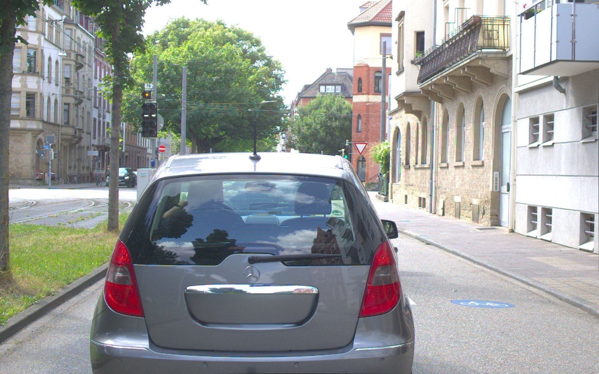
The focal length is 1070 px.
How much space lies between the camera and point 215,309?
5.45 metres

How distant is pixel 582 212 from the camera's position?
21.4m

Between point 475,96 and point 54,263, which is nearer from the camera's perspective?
point 54,263

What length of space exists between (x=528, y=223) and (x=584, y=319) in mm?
14668

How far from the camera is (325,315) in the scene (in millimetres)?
5474

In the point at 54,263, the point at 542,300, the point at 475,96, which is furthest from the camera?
the point at 475,96

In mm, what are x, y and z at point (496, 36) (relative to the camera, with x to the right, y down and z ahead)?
(5111, -3762, 27518)

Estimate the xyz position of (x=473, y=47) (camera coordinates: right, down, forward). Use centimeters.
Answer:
(486, -373, 2949)

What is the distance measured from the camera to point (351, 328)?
5.51 meters

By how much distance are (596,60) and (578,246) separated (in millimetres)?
4447

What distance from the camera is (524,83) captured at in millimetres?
26561

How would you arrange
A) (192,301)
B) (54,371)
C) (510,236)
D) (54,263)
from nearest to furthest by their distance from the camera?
(192,301), (54,371), (54,263), (510,236)

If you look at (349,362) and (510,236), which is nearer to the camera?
(349,362)

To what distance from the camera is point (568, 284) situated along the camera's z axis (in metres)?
14.9

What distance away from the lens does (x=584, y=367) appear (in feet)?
28.5

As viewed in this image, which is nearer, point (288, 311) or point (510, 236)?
point (288, 311)

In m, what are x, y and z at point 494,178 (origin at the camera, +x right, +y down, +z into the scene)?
(5.60, -0.14, 30.33)

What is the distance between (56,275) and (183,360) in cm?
860

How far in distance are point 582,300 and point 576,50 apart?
717cm

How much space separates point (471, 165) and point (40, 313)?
979 inches

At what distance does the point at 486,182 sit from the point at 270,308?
26.8 meters

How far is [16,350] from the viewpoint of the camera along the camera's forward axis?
8.91 m

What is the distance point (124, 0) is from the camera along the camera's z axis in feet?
66.4
